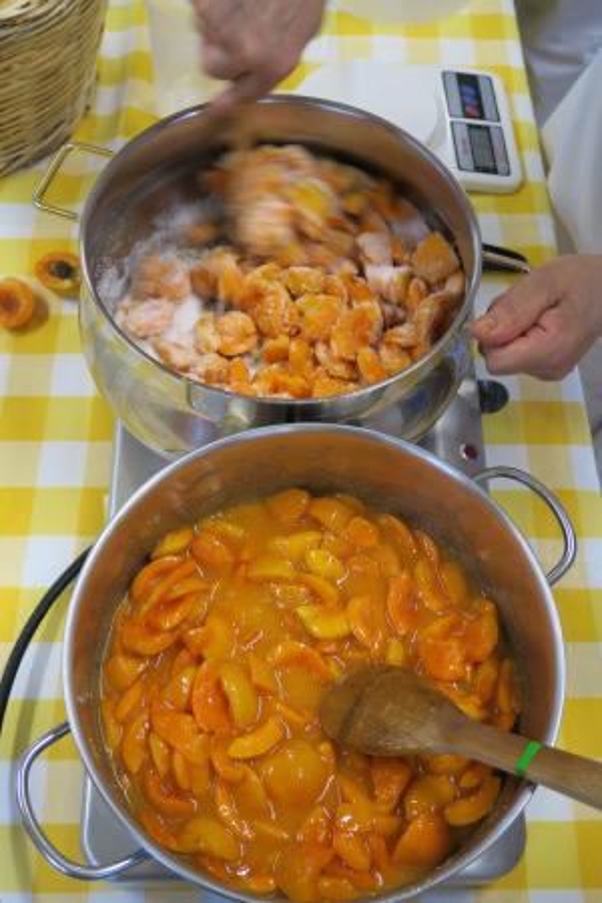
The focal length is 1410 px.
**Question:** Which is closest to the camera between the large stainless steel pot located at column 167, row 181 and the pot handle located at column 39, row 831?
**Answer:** pot handle

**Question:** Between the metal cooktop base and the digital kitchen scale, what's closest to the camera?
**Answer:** metal cooktop base

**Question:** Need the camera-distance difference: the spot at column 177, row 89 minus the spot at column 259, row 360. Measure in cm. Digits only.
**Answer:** 25

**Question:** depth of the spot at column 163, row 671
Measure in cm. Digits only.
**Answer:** 113

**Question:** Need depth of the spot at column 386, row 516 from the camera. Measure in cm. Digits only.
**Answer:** 121

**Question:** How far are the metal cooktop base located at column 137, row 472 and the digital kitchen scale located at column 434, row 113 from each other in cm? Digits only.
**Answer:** 54

